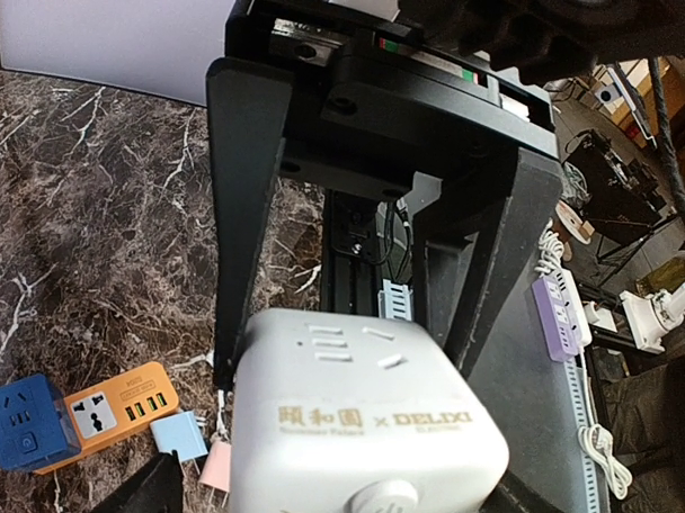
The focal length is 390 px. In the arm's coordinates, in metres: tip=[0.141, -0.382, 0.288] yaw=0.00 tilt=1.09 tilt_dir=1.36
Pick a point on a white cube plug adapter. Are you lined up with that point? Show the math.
White cube plug adapter: pixel (363, 438)
Going straight down, the gripper lands at: (324, 476)
Gap right in the picture ≈ -0.008 m (measured parallel to the ground, though from here the point appears right of the landing spot)
Gap up in the picture ≈ 0.003 m
Picture right, in the arm's axes = (cos(yaw), sin(yaw)) = (cos(0.00), sin(0.00)) = (1.000, 0.000)
Picture up, in the arm's axes = (-sin(yaw), cos(yaw)) = (0.000, 1.000)
Move = gap right × picture right + gap up × picture up = -0.008 × (1.000, 0.000) + 0.003 × (0.000, 1.000) = (-0.008, 0.003) m
New position = tip + move = (0.141, -0.382) + (-0.008, 0.003) = (0.133, -0.379) m
Length of the move = √((-0.008)² + 0.003²) = 0.009 m
Lined up (within 0.02 m)? 0.009 < 0.02, so yes
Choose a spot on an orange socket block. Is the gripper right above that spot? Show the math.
Orange socket block: pixel (117, 407)
Going straight down, the gripper lands at: (324, 476)
Gap right in the picture ≈ -0.093 m
Gap up in the picture ≈ 0.066 m
Picture right, in the arm's axes = (cos(yaw), sin(yaw)) = (cos(0.00), sin(0.00)) = (1.000, 0.000)
Picture up, in the arm's axes = (-sin(yaw), cos(yaw)) = (0.000, 1.000)
Move = gap right × picture right + gap up × picture up = -0.093 × (1.000, 0.000) + 0.066 × (0.000, 1.000) = (-0.093, 0.066) m
New position = tip + move = (0.141, -0.382) + (-0.093, 0.066) = (0.048, -0.316) m
Length of the move = √((-0.093)² + 0.066²) = 0.114 m
Lined up (within 0.02 m)? 0.114 ≥ 0.02, so no
